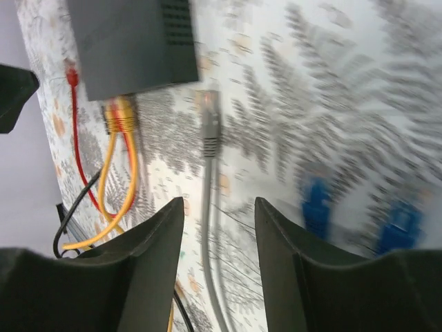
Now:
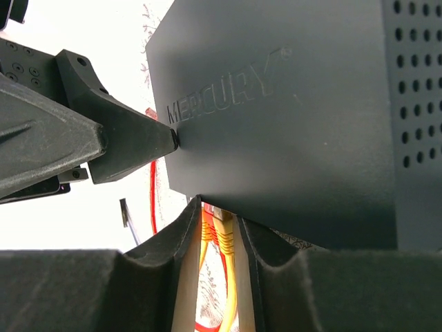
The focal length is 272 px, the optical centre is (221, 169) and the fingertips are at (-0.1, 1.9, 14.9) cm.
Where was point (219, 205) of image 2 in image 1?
[116, 94]
